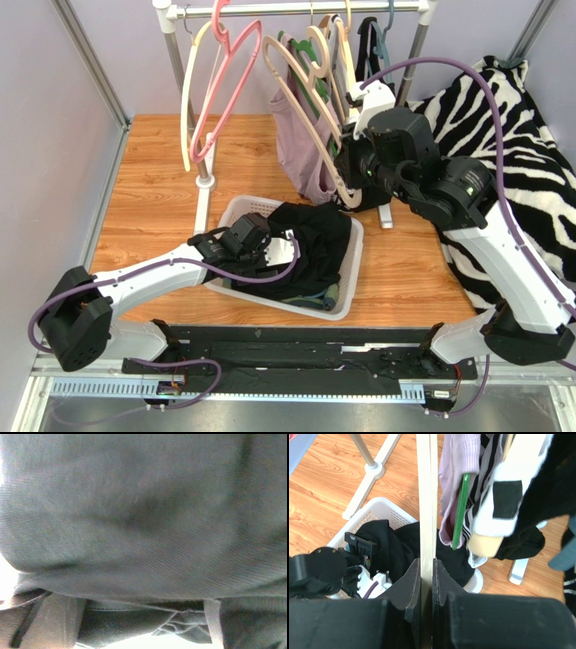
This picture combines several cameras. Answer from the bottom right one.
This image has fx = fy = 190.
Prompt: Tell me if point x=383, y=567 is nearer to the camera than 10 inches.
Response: no

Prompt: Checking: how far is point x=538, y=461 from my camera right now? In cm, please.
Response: around 13.0 centimeters

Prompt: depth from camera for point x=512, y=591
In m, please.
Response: around 0.515 meters

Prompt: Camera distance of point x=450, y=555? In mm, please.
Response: around 480 millimeters

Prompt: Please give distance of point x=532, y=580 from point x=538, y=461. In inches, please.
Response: around 18.2 inches

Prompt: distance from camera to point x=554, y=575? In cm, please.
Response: around 51.8 centimeters

